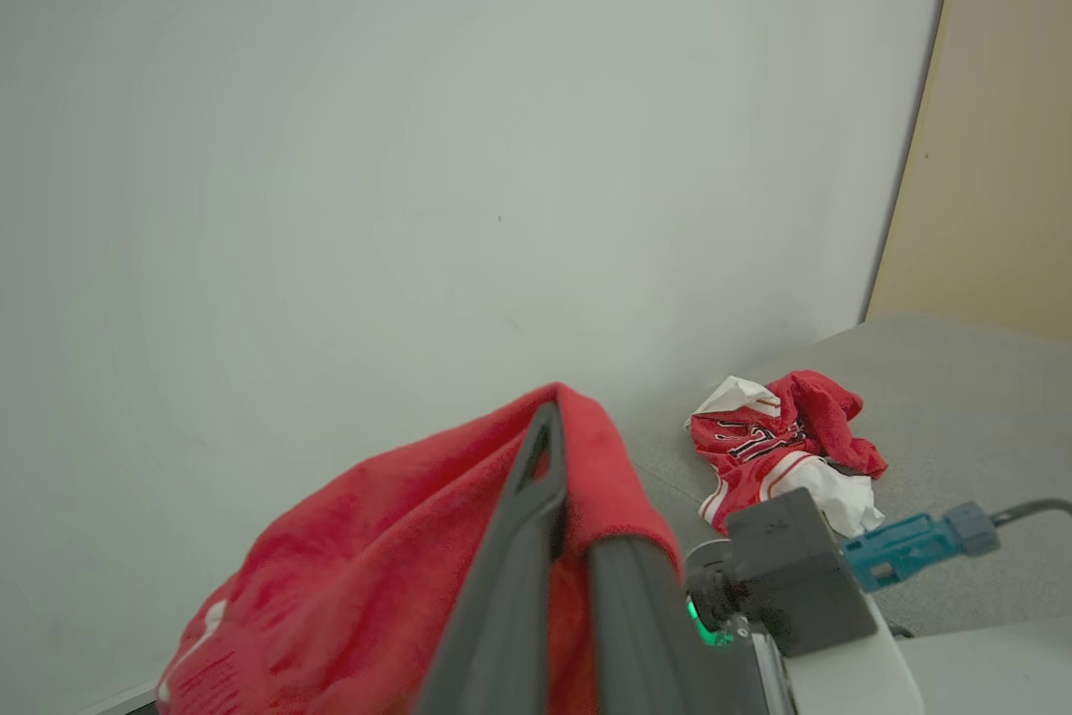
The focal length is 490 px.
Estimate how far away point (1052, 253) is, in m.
1.128
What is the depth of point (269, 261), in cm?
53.7
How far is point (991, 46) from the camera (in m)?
1.121
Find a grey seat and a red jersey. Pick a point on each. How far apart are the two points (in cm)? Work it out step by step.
Grey seat: pixel (991, 397), depth: about 66.7 cm
Red jersey: pixel (778, 446), depth: about 53.6 cm
Offset across the image: about 37.4 cm
Depth offset = 66.7 - 53.6 = 13.1 cm
Straight-line distance = sqrt(offset across the image^2 + depth offset^2) = sqrt(37.4^2 + 13.1^2) = 39.6 cm
